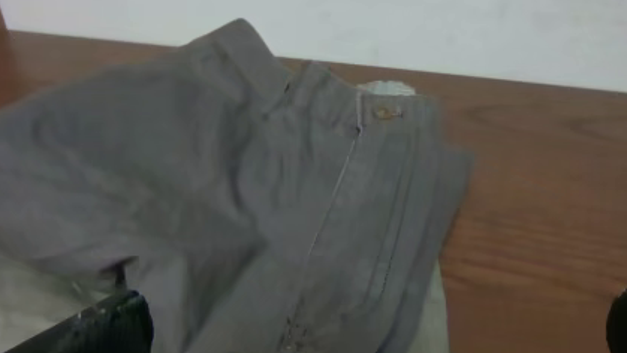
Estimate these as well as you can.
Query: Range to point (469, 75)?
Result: It's roughly 59.3cm from the lens.
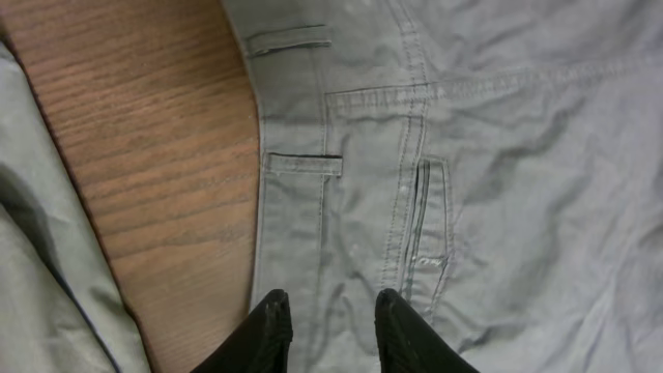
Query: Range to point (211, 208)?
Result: It's roughly 21.1cm from the lens.
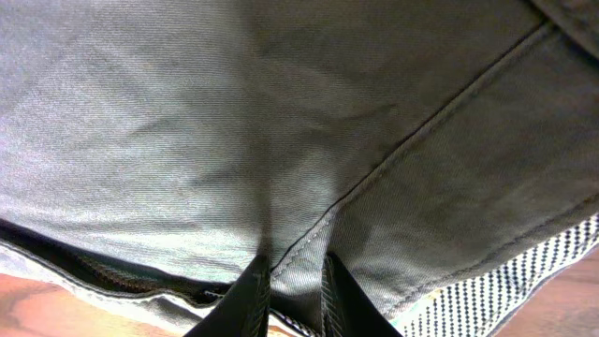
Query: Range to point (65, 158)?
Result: It's roughly 10.6cm from the lens.
